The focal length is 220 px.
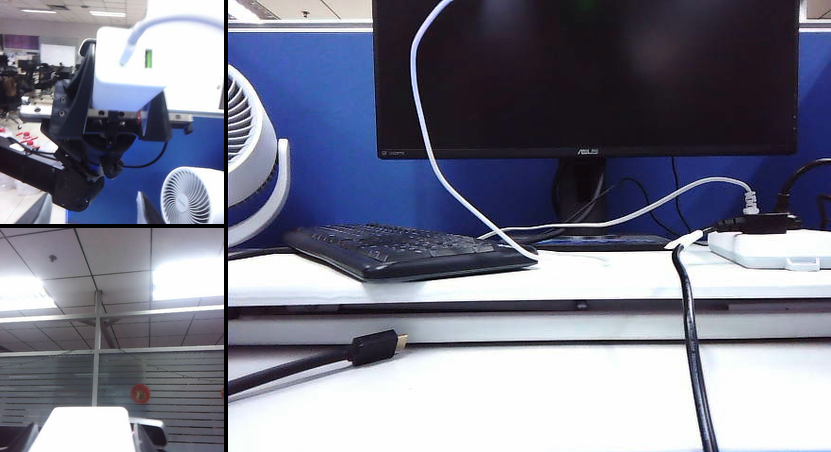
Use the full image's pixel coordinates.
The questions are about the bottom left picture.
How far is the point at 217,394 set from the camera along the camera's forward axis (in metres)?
0.916

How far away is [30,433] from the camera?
8.6cm

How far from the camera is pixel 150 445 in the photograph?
8.4cm

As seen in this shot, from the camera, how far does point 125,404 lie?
961 mm

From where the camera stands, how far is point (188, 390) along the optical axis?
940 mm

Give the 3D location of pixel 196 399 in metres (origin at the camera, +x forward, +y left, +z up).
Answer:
(0.920, -0.353, -0.248)

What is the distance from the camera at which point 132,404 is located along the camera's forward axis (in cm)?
95.2

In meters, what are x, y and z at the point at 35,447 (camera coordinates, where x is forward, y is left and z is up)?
(0.079, 0.028, -0.039)

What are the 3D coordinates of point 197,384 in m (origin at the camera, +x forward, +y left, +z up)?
(0.945, -0.365, -0.192)

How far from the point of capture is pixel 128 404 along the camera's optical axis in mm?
957

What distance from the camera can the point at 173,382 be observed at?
965mm

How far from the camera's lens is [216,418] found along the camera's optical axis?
0.877 m
